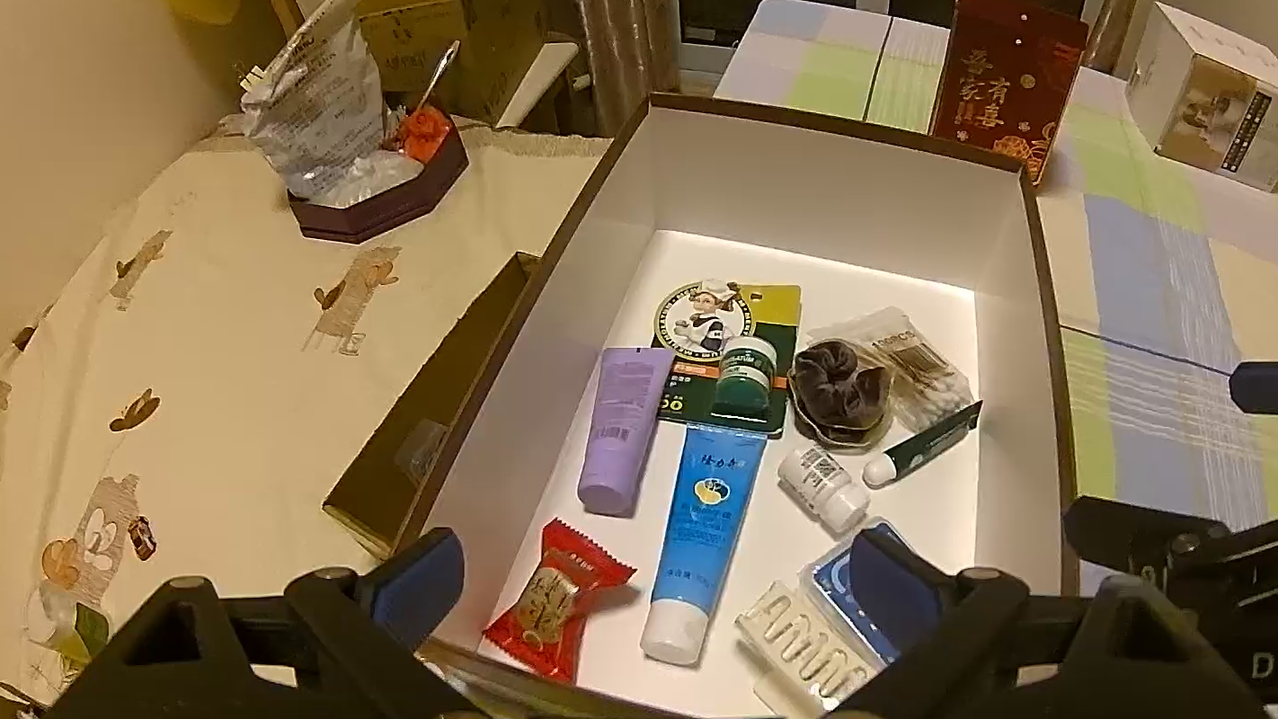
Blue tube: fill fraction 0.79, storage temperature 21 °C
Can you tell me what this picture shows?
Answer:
An open box holding tubes, a small bottle, a hair scrunchie, a red-wrapped item and other small things sits on patterned fabric, with black gripper parts at the bottom edge.
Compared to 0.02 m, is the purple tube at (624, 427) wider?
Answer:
Yes.
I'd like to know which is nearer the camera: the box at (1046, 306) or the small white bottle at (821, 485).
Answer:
box
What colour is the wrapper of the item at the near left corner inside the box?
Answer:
Red and gold
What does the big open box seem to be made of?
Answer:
It seems to be made of cardboard.
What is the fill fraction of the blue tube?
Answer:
0.79
